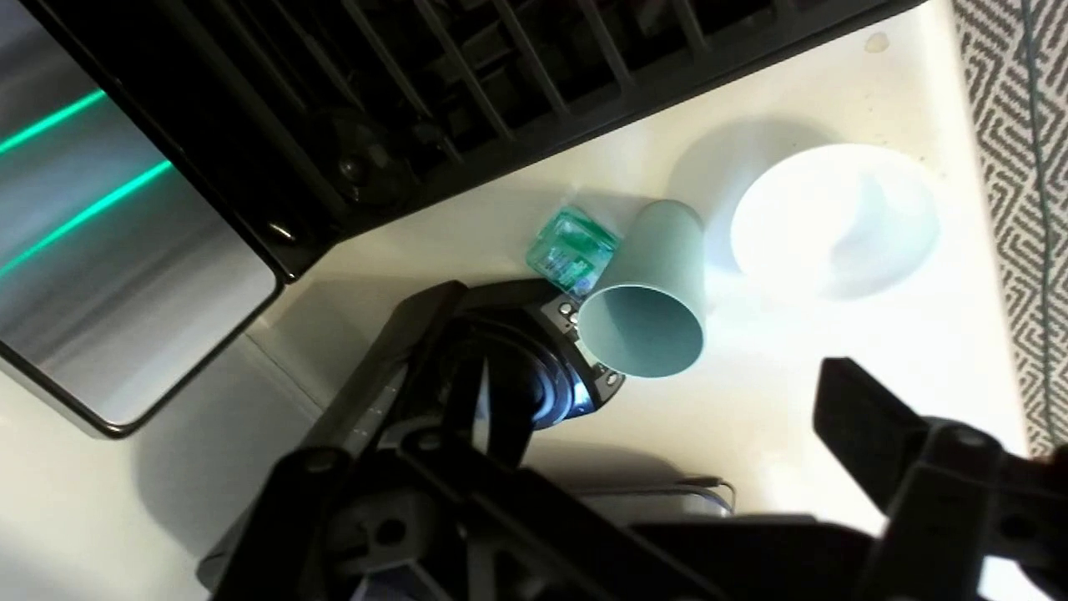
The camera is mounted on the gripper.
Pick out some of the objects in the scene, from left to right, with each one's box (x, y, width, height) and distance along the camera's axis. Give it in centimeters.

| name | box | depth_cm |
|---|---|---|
| black dish rack | [23, 0, 897, 280] | 51.2 |
| green plastic packet | [526, 205, 94, 95] | 50.1 |
| light green cup | [577, 200, 128, 178] | 48.4 |
| white bowl | [731, 144, 209, 156] | 45.2 |

